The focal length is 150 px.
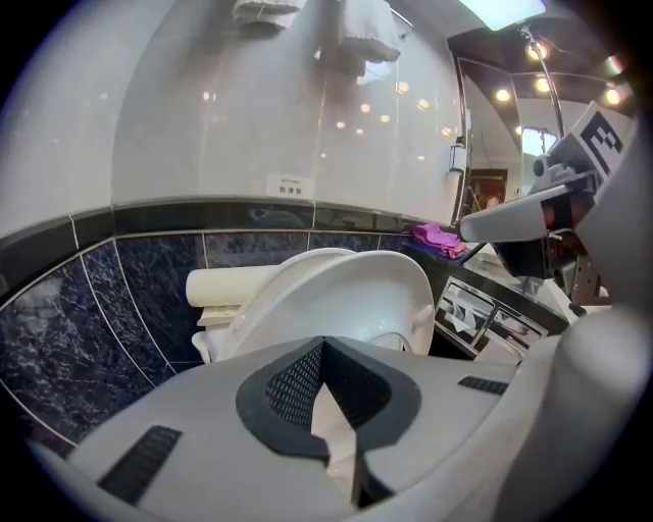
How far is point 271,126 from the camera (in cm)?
24.3

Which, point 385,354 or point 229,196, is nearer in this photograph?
point 385,354

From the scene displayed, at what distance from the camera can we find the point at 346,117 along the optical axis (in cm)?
28.7

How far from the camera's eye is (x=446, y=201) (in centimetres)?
54.6

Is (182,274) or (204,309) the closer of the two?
(204,309)

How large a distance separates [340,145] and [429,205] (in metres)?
0.420

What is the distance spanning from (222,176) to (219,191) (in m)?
0.028

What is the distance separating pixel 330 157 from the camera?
0.313m

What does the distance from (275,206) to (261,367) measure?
11.77 inches

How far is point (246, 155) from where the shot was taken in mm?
248

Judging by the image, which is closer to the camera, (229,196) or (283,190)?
(229,196)

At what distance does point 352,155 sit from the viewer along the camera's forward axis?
0.329 meters

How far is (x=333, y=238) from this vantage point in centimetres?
39.1

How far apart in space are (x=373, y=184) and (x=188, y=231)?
455 millimetres

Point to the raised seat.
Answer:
(347, 291)

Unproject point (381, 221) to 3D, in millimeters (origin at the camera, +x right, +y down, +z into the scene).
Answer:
(175, -110, 434)

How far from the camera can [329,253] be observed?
0.600 ft

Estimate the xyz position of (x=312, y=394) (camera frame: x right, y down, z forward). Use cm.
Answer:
(-0.6, 9.3, 8.5)
